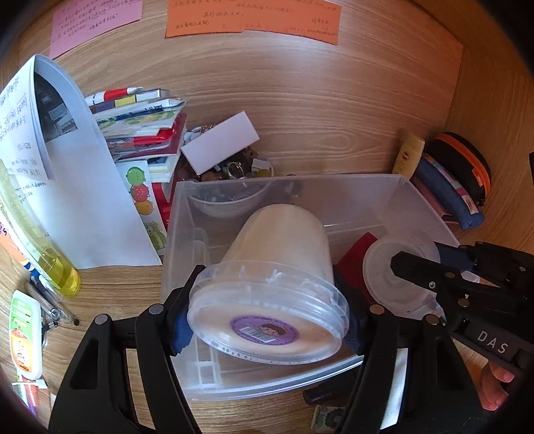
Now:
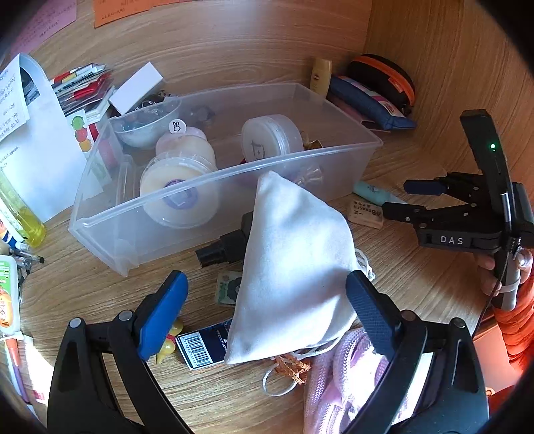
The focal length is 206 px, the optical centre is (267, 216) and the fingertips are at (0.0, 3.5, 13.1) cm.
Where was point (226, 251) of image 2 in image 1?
[336, 393]
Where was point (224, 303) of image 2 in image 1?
[321, 431]
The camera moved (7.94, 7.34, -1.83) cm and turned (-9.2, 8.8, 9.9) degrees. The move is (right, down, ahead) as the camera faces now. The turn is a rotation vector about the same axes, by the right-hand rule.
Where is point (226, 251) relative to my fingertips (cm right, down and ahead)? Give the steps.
Match in image 1: (336, 393)
Lens distortion: too large to triangulate
Depth by eye ~ 14.2 cm
Right of the camera = (x - centre x) * depth / focal length = (226 - 267) * 14.2 / 206 = -2.8 cm
Down from the camera = (y - centre y) * depth / focal length = (251 - 216) * 14.2 / 206 = 2.4 cm
From the fingertips = (right, down, depth) - fingertips = (-2.8, 2.4, 14.2) - (0.0, 3.5, 13.1) = (-2.8, -1.1, 1.1) cm
Is that point where the fingertips would close? maybe
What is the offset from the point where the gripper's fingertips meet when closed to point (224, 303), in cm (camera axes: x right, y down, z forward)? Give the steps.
Match in image 1: (321, 431)
Lens distortion: too large to triangulate
Depth by eye ~ 13.3 cm
Right of the camera ~ -3.0 cm
Down from the camera ~ 6.2 cm
From the fingertips = (right, down, depth) - fingertips = (-3.0, 6.2, 13.3) - (0.0, 3.5, 13.1) = (-3.0, 2.7, 0.2) cm
Is that point where the fingertips would close? no
